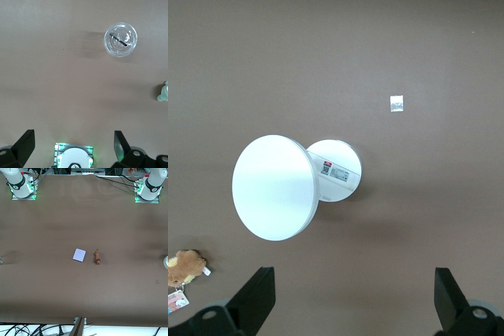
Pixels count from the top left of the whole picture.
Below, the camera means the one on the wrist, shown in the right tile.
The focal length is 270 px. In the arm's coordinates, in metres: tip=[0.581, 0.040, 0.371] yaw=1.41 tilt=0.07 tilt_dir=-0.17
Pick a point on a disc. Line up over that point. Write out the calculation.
Disc: pixel (294, 185)
Where the gripper would land: (367, 172)
Offset right in the image ~ -0.072 m
Offset up in the image ~ 0.029 m (measured in the arm's xy plane; from this camera angle, the point appears below the landing spot)
Image right, in the arm's axes = (cos(yaw), sin(yaw)) = (cos(1.41), sin(1.41)) = (0.160, 0.987)
Image up, in the arm's axes = (-sin(yaw), cos(yaw)) = (-0.987, 0.160)
Move = offset right * image right + offset up * image up = -0.072 * (0.160, 0.987) + 0.029 * (-0.987, 0.160) = (-0.040, -0.066) m
New position = tip + move = (0.581, 0.040) + (-0.040, -0.066) = (0.541, -0.026) m
Length of the move = sqrt((-0.040)**2 + (-0.066)**2) = 0.077 m
Lined up to begin with (within 0.02 m)? 0.077 >= 0.02, so no
